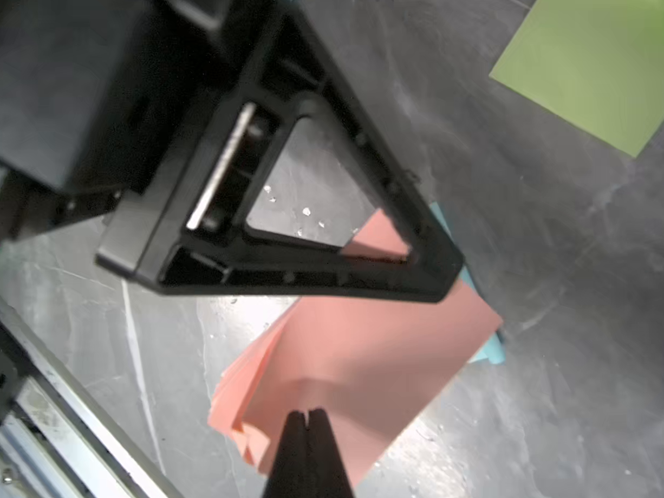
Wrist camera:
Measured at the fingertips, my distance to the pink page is 1.0 inches.
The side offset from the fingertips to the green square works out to 5.6 inches to the right.
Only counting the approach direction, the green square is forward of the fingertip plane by 4.8 inches.
